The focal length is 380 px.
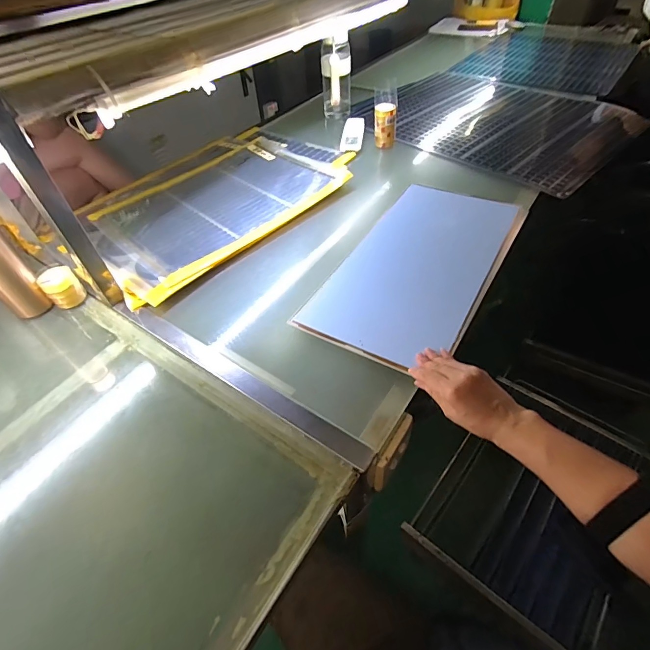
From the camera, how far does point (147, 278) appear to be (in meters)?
0.678

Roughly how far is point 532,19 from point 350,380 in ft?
8.305

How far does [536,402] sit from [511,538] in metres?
0.389

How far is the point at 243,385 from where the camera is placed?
0.530 meters

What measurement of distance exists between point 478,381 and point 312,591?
1.109ft

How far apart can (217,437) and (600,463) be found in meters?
0.418

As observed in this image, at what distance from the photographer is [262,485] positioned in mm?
448

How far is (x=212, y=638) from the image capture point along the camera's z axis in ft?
1.162

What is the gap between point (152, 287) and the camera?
0.679 meters

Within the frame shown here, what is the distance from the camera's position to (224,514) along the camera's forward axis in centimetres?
43.0

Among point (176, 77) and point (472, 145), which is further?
point (472, 145)

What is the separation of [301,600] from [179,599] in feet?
0.563

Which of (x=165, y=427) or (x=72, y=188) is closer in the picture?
(x=165, y=427)

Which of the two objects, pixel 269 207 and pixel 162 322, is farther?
pixel 269 207

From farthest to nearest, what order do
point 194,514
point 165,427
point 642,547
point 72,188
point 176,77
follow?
point 72,188 → point 176,77 → point 165,427 → point 194,514 → point 642,547

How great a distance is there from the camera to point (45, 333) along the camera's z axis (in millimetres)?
687

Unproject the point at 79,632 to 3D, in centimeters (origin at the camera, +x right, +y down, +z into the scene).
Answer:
(-23.1, 28.9, 35.9)

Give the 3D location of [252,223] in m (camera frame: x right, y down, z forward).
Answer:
(-0.152, -0.212, 0.795)

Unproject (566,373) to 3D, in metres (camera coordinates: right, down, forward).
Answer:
(0.800, 0.162, 1.264)

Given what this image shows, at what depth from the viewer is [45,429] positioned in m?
0.509

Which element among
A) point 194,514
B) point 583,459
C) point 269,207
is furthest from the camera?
point 269,207

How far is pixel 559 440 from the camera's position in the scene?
1.258 ft

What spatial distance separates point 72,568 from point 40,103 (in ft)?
1.732
